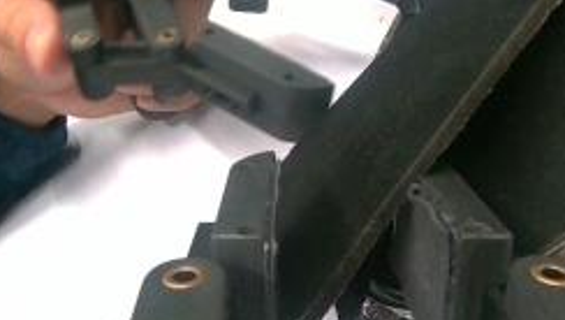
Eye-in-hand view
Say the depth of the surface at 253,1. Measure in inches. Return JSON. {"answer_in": 8.4}
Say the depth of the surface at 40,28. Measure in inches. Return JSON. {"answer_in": 6.7}
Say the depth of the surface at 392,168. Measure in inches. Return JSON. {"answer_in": 3.4}
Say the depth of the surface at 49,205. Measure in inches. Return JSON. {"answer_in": 10.6}
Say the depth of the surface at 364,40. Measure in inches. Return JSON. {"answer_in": 8.9}
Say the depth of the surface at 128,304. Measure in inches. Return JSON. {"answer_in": 7.5}
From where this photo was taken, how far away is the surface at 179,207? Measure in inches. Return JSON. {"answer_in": 8.5}
